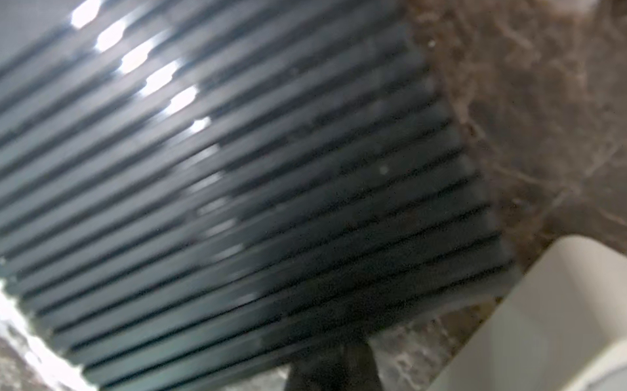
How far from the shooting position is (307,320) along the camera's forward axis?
0.080 m

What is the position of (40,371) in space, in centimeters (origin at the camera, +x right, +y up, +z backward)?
(-6.7, -4.0, -12.1)

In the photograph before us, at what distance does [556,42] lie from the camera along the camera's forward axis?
0.214ft

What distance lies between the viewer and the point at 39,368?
0.395 ft

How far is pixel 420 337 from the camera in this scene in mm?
101

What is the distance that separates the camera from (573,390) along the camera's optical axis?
0.239ft

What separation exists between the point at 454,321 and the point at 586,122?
4.7 centimetres

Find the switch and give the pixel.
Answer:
(213,149)

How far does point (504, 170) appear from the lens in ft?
0.256

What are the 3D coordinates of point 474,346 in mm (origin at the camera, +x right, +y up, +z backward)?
(34, -29, -96)

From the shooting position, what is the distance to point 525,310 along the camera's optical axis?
86 mm

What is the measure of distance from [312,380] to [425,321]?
0.027 meters

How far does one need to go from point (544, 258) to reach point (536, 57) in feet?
0.127

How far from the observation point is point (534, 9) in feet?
0.206
